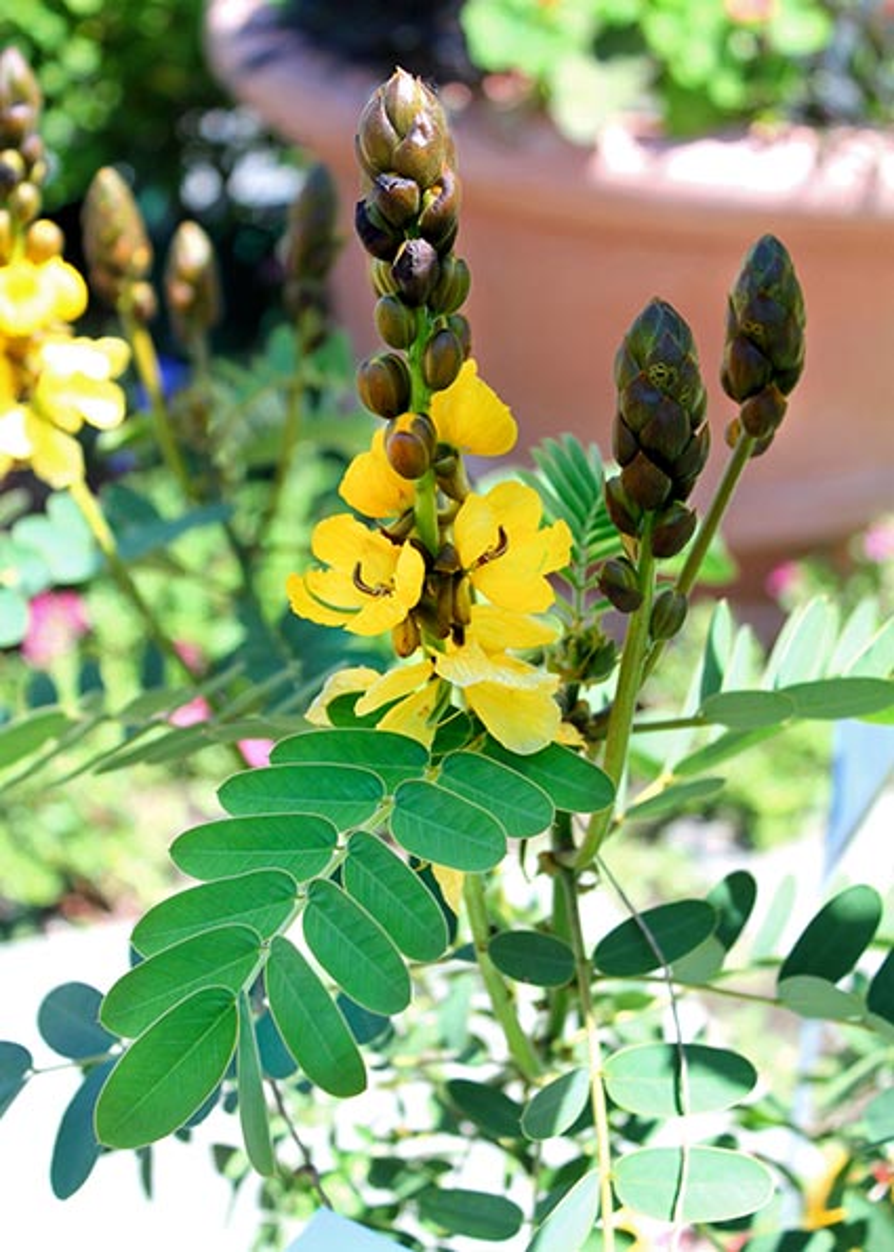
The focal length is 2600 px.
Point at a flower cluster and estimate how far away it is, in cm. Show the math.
Location: (421, 476)
Opposite edges: (396, 78), (434, 729)
Size in pixels = sqrt((434 - 396)^2 + (729 - 78)^2) = 652 px
Real size ≈ 14.2 cm
Distance = focal length * real size / size in pixels = 2600 * 14.2 / 652 = 56.6 cm
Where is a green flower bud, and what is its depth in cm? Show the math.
Location: (114, 238)
Opposite edges: (106, 167), (120, 301)
Size in pixels = sqrt((120 - 106)^2 + (301 - 167)^2) = 135 px
Real size ≈ 4.7 cm
Distance = focal length * real size / size in pixels = 2600 * 4.7 / 135 = 90.5 cm
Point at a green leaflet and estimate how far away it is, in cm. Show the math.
Location: (253, 1095)
Opposite edges: (240, 996), (261, 1175)
Size in pixels = sqrt((261 - 240)^2 + (1175 - 996)^2) = 180 px
Real size ≈ 3.8 cm
Distance = focal length * real size / size in pixels = 2600 * 3.8 / 180 = 54.9 cm
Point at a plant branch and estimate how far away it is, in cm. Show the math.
Location: (497, 981)
Opposite edges: (465, 876), (529, 1080)
Size in pixels = sqrt((529 - 465)^2 + (1080 - 876)^2) = 214 px
Real size ≈ 5.3 cm
Distance = focal length * real size / size in pixels = 2600 * 5.3 / 214 = 64.4 cm
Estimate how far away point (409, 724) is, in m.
0.586
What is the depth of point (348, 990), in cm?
55.8
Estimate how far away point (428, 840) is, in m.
0.567
